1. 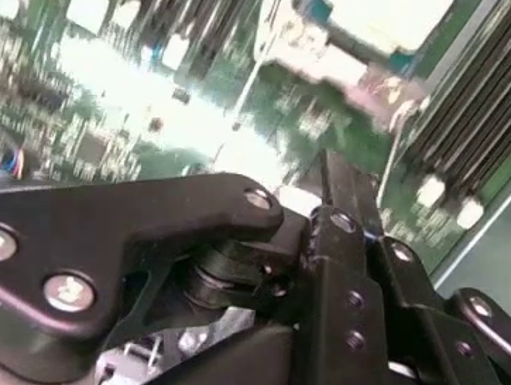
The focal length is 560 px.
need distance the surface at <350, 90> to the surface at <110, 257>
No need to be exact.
approximately 0.16 meters
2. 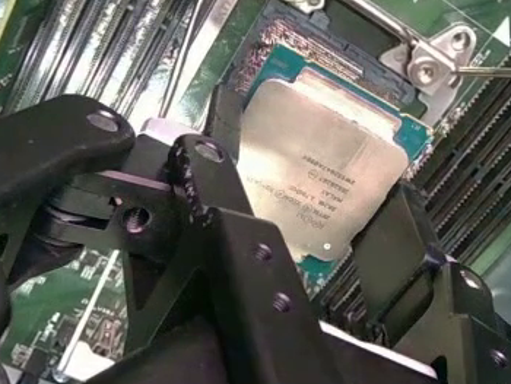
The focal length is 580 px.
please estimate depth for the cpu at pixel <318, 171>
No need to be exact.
approximately 0.14 meters
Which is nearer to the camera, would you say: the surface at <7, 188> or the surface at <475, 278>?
the surface at <7, 188>
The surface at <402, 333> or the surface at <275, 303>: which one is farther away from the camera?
the surface at <402, 333>
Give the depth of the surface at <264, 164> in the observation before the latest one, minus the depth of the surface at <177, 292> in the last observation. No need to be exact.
0.15 meters
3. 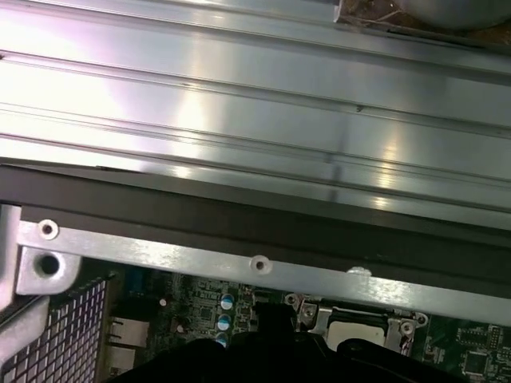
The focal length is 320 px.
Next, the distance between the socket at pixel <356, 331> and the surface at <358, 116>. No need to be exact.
approximately 0.16 meters
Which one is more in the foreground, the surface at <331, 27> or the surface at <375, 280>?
the surface at <375, 280>
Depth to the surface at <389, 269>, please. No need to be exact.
approximately 0.07 meters
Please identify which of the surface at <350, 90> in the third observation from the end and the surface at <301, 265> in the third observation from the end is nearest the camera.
the surface at <301, 265> in the third observation from the end
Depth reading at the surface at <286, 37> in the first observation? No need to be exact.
approximately 0.22 meters
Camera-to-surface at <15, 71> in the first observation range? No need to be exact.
approximately 0.24 meters
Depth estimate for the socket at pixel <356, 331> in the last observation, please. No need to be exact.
approximately 0.22 meters
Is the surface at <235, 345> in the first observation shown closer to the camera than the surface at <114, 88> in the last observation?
yes
